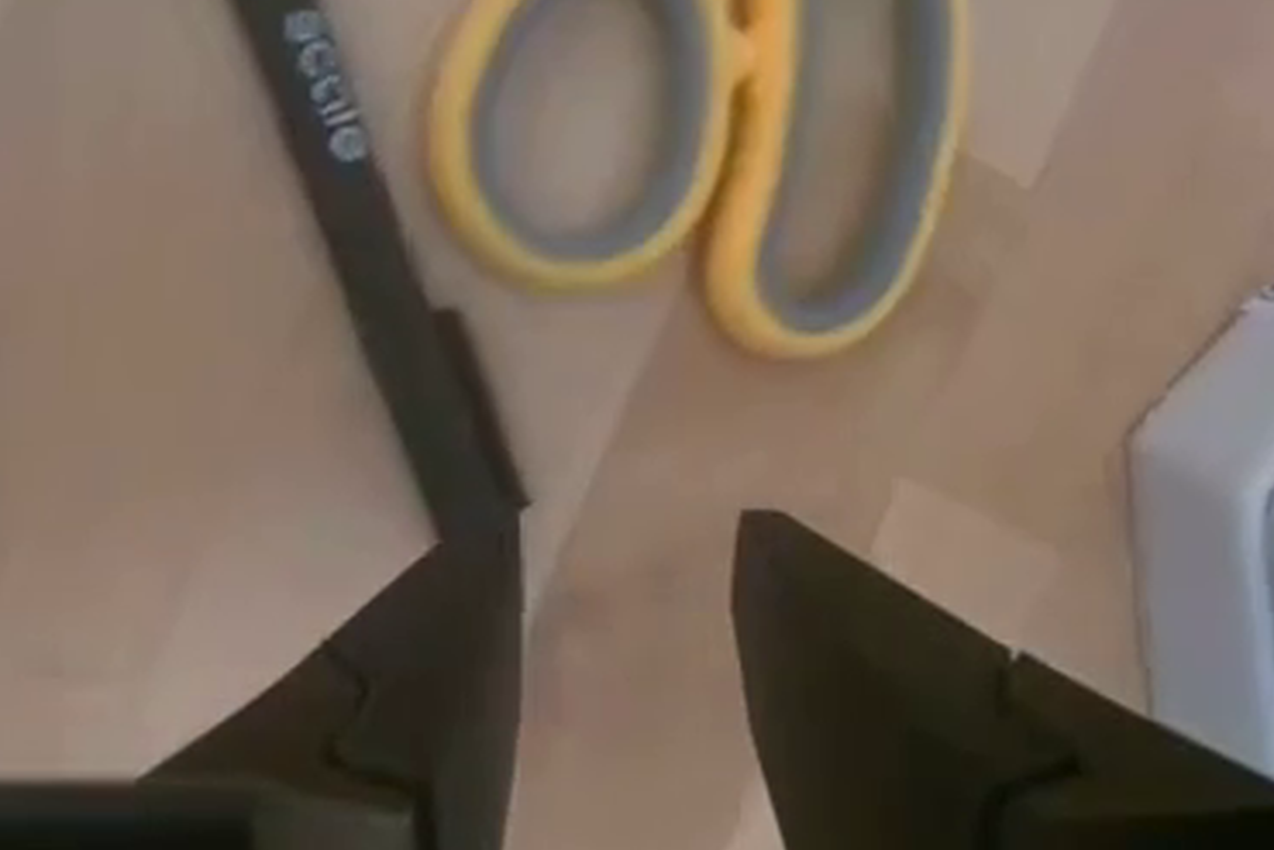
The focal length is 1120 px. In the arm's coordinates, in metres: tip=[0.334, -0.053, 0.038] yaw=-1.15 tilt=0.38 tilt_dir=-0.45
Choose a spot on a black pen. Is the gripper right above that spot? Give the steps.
Black pen: pixel (342, 166)
Spot straight below the gripper: (493, 500)
Gap right in the image ≈ -0.022 m
Gap up in the image ≈ 0.045 m
Image right, in the arm's axes = (cos(yaw), sin(yaw)) = (cos(-1.15), sin(-1.15)) = (0.408, -0.913)
Image up, in the arm's axes = (-sin(yaw), cos(yaw)) = (0.913, 0.408)
Move = gap right · image right + gap up · image up = -0.022 · (0.408, -0.913) + 0.045 · (0.913, 0.408) = (0.032, 0.038) m
Target = tip + move = (0.334, -0.053) + (0.032, 0.038) = (0.366, -0.015) m
Distance to move = √(0.032² + 0.038²) = 0.050 m
Lined up (within 0.02 m)? 0.050 ≥ 0.02, so no
